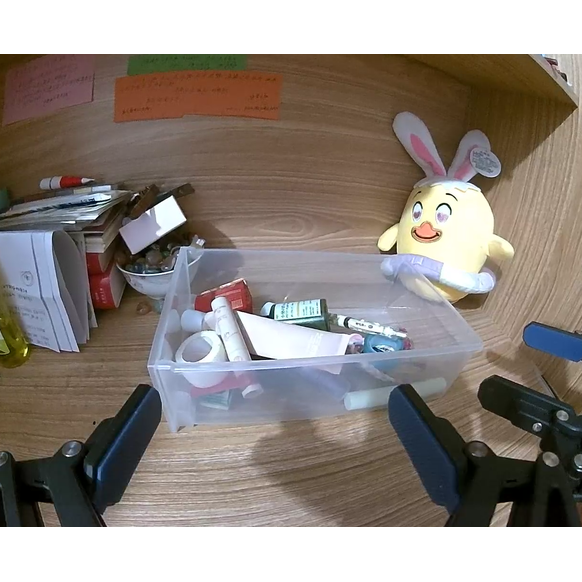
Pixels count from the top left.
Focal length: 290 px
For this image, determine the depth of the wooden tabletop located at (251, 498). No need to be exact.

158 mm

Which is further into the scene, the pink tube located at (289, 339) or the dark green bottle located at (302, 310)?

the dark green bottle

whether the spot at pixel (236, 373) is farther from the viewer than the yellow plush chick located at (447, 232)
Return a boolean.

false

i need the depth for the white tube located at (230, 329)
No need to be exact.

214 mm

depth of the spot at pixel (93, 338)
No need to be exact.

259 mm

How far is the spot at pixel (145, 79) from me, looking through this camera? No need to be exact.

252 mm

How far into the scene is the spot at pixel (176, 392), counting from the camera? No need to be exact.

168 mm

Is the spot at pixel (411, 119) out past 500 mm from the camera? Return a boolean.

false

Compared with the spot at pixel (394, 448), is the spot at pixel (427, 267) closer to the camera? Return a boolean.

false

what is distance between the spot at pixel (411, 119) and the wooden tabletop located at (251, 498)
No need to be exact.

472 mm

